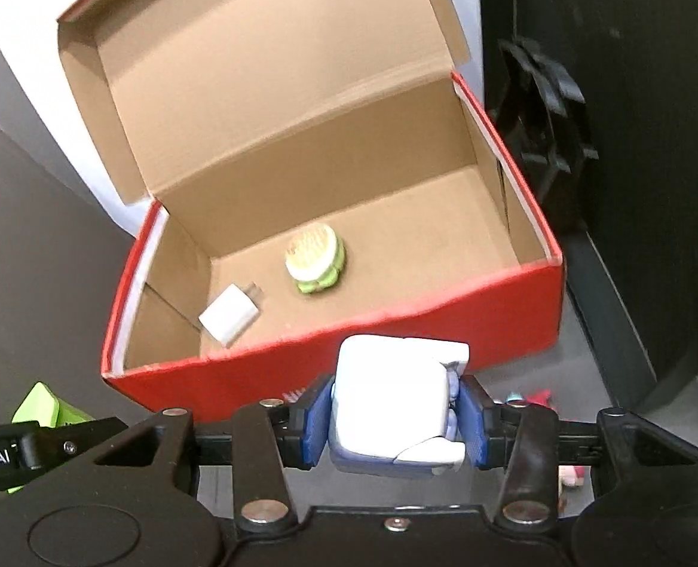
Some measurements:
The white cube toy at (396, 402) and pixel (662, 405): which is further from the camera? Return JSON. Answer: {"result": "pixel (662, 405)"}
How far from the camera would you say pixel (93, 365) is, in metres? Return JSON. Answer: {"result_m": 0.316}
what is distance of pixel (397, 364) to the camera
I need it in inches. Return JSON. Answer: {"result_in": 4.9}
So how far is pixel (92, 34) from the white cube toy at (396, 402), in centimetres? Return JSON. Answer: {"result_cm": 43.7}
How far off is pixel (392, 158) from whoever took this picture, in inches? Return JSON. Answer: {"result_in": 15.0}
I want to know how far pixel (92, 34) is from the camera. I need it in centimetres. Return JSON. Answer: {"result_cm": 33.0}
